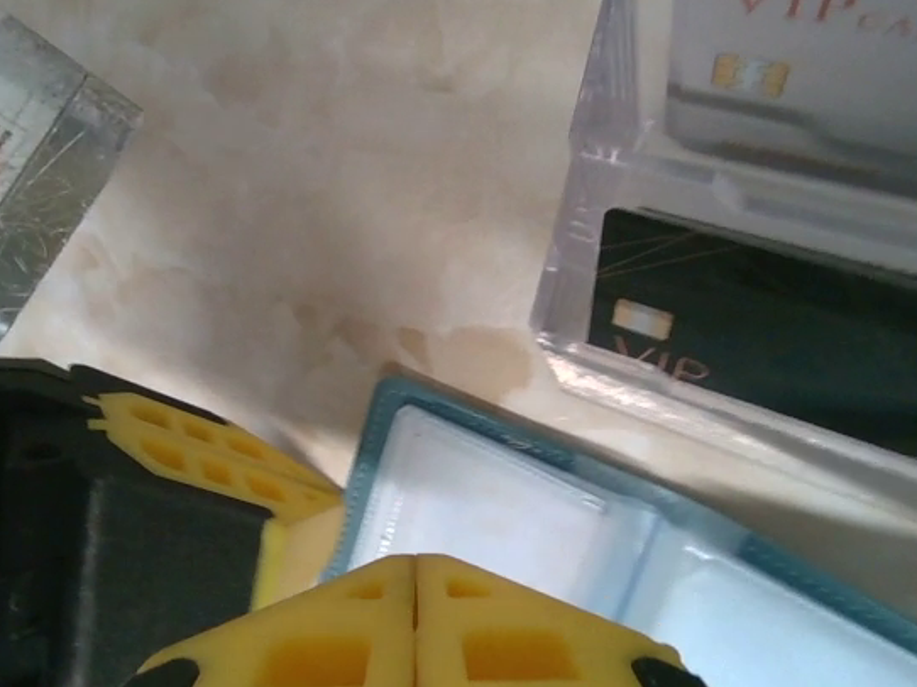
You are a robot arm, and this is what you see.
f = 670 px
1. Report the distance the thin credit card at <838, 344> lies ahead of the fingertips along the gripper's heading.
Still 0.031 meters.
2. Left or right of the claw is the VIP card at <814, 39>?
From what I can see, right.
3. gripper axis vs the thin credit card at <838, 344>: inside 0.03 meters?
no
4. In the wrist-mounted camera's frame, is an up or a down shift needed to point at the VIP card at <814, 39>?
Up, in its own frame.
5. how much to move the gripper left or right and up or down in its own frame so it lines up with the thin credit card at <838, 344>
Move 0.072 meters to the right and 0.022 meters up.
